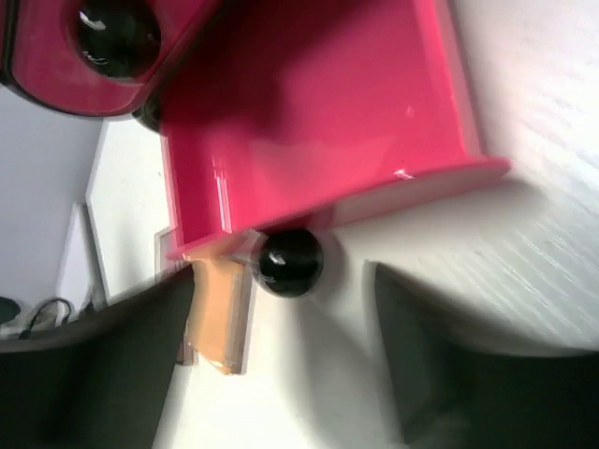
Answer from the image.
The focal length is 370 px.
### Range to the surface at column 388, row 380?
Approx. 0.127 m.

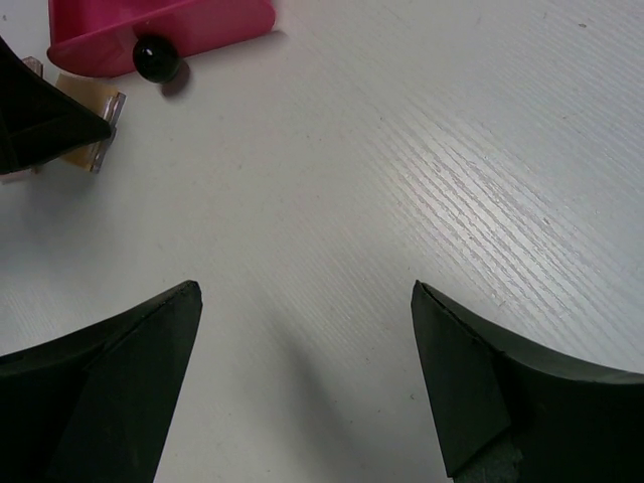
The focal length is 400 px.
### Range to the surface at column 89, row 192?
Approx. 0.312 m.

